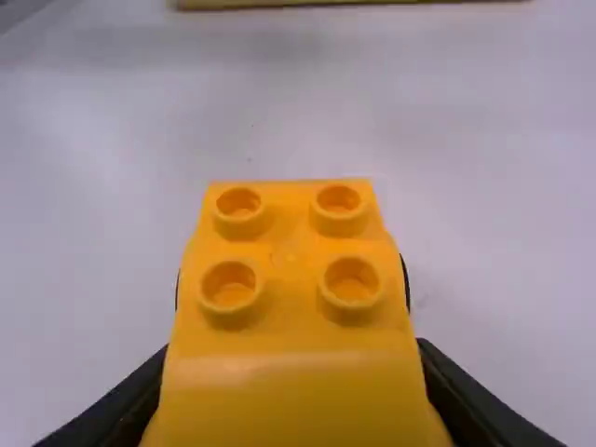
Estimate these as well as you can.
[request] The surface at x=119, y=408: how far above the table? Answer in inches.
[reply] ~2 inches.
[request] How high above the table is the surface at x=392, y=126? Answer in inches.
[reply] ~0 inches.
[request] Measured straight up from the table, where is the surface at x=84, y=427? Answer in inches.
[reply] ~2 inches.
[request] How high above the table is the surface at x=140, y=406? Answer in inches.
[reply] ~2 inches.
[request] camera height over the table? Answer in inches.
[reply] ~4 inches.
